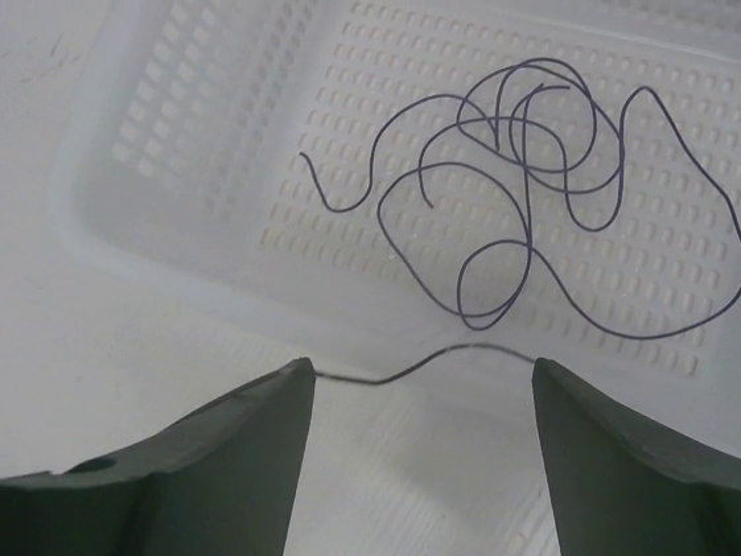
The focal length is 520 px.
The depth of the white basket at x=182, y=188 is 0.263 meters.
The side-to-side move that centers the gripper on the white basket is 0.123 meters to the left.
